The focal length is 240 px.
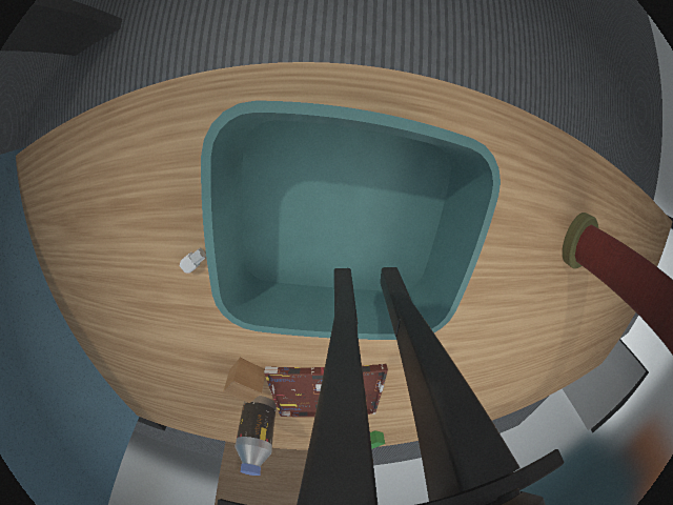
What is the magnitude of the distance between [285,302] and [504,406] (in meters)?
0.719

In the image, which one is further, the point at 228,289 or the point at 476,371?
the point at 476,371

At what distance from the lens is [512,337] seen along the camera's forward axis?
0.332m

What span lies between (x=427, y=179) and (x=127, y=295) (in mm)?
401

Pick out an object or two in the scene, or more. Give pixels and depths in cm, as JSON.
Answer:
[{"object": "cube", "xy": [245, 381], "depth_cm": 27.9}, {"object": "bottle", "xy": [256, 433], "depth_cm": 28.6}, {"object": "plug", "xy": [192, 260], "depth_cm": 22.2}, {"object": "block", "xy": [376, 439], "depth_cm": 42.1}, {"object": "bin", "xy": [339, 215], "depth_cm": 22.0}, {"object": "tray", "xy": [306, 388], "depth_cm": 33.9}]

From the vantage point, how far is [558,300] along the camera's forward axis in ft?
1.009

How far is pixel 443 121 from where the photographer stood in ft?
0.613

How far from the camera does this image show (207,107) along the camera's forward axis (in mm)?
170

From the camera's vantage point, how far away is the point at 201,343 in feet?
0.958

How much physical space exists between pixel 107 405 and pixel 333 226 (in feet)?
2.455

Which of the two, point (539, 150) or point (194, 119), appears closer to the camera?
point (194, 119)

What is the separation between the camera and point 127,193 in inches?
7.64

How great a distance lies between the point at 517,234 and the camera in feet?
0.796

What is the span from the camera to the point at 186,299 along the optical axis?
0.844ft

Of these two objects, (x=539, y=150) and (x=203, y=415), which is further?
(x=203, y=415)

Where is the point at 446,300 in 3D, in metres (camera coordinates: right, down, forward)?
(0.099, 0.043, 0.201)

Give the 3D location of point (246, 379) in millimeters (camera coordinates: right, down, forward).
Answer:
(-121, 170, 282)

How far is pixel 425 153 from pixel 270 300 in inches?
7.74
